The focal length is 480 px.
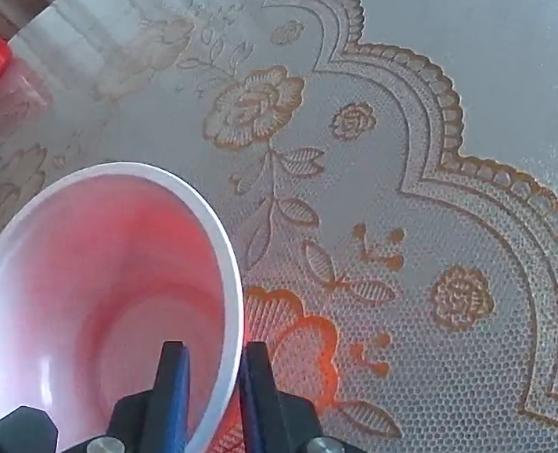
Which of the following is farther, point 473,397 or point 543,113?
point 543,113

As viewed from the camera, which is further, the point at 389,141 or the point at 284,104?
the point at 284,104

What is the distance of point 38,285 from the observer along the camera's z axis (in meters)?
0.166

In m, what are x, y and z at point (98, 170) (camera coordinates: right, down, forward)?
(-0.061, -0.019, 0.154)

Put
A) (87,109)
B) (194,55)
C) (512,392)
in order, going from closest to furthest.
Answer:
(512,392), (194,55), (87,109)

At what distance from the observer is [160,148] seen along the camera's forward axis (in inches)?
9.93

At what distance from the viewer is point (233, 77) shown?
0.256 m

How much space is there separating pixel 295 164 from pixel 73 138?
185mm

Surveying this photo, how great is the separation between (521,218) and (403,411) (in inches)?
2.86

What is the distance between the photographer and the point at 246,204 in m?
0.204

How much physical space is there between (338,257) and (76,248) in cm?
9.7

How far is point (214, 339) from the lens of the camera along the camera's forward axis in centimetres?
16.9

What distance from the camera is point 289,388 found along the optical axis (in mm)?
153

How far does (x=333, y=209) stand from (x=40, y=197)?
0.109 m

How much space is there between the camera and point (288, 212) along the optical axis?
192 millimetres

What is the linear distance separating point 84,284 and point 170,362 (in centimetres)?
8.1

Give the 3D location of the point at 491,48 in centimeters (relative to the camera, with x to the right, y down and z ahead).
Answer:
(9.5, -7.7, 18.7)

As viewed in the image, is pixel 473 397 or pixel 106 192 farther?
pixel 106 192

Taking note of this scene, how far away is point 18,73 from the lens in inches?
17.93

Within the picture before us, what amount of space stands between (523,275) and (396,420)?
59 millimetres

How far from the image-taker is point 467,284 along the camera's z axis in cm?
14.5

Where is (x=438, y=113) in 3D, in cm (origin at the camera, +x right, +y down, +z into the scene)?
(6.5, -4.5, 18.3)

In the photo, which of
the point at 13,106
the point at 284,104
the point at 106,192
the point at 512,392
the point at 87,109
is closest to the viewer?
the point at 512,392
